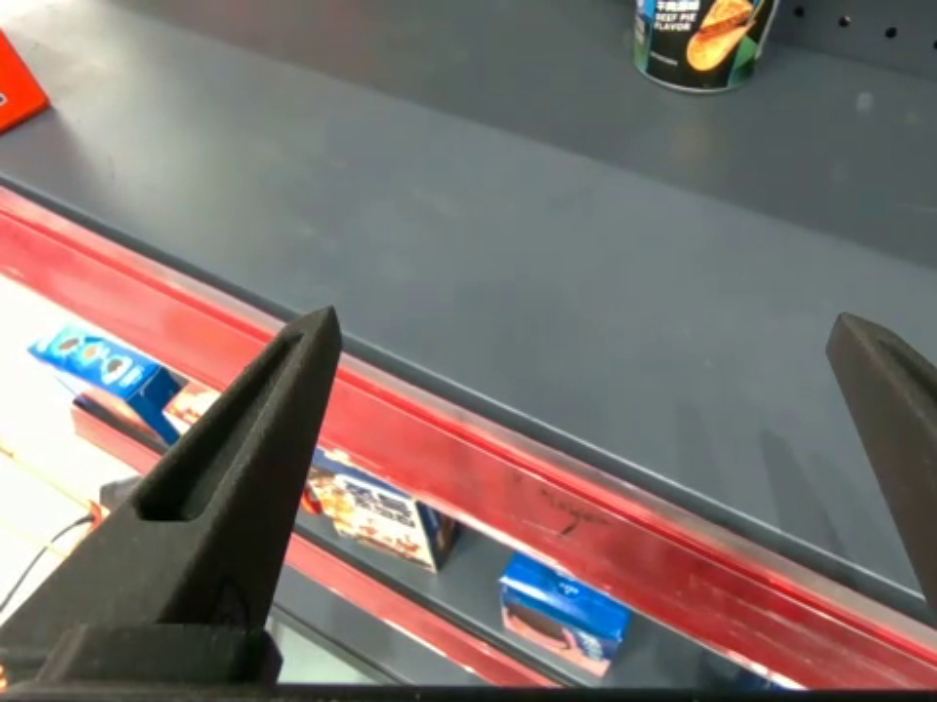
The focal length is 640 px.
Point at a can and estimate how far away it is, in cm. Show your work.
Position in the image: (699, 38)
Endpoints: (635, 46), (762, 46)
Size in the image = 762 - 635 = 127 px
Real size ≈ 5.4 cm
Depth = focal length * real size / size in the image = 640 * 5.4 / 127 = 27.2 cm
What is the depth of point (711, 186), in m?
0.239
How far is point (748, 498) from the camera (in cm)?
16.8
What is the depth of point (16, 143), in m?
0.237
